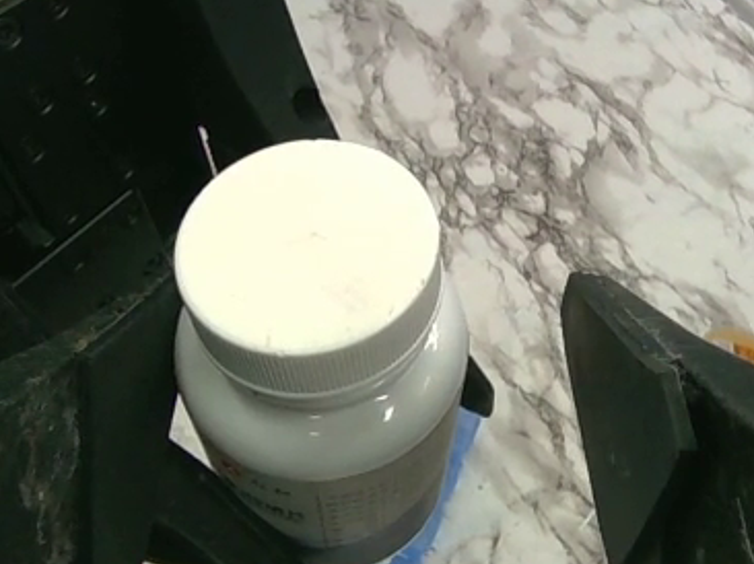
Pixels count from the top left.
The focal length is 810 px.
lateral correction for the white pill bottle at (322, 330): left 0.6 cm
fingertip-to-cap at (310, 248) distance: 3.5 cm
